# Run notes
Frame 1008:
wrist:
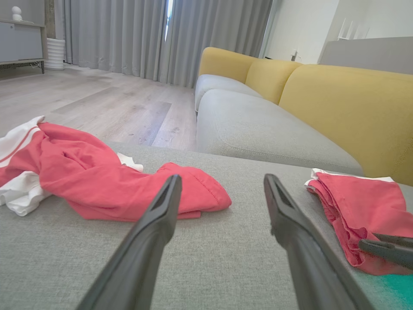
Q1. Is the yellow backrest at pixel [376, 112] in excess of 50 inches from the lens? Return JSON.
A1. {"value": false}

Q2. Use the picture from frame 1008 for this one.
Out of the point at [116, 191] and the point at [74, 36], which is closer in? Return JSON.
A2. {"value": "point at [116, 191]"}

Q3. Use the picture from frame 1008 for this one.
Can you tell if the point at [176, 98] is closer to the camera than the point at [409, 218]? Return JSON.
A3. {"value": false}

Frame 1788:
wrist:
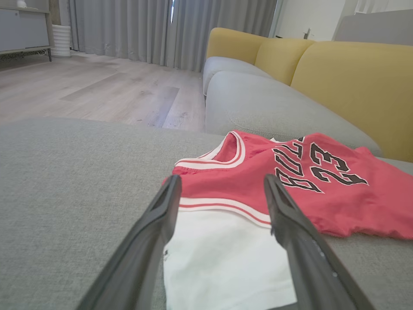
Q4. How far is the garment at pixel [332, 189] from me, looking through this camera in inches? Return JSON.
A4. {"value_in": 11}

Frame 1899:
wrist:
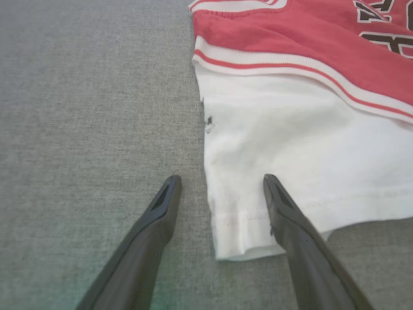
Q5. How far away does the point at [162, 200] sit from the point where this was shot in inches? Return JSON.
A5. {"value_in": 3}

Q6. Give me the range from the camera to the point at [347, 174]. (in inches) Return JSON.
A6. {"value_in": 4}

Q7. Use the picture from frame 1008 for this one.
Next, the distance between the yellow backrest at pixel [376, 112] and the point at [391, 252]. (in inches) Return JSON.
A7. {"value_in": 30}

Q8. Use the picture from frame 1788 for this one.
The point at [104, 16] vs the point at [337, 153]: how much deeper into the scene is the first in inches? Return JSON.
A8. {"value_in": 111}

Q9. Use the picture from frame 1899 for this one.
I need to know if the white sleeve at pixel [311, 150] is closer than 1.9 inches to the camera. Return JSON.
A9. {"value": false}

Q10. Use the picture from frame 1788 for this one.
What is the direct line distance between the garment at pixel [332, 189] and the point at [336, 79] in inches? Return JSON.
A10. {"value_in": 39}

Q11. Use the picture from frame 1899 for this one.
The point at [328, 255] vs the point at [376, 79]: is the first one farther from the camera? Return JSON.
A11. {"value": false}

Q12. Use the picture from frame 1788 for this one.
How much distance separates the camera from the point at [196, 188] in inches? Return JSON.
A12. {"value_in": 9}

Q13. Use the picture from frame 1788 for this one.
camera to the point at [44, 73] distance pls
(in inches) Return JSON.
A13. {"value_in": 79}

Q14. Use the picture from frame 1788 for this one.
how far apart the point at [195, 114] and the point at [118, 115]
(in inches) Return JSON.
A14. {"value_in": 21}

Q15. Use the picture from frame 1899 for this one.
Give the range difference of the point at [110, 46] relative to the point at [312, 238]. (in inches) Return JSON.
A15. {"value_in": 3}

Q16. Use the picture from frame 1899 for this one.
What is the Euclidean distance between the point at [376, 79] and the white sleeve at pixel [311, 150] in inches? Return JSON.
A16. {"value_in": 3}

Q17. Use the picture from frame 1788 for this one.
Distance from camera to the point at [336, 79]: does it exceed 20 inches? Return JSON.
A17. {"value": true}

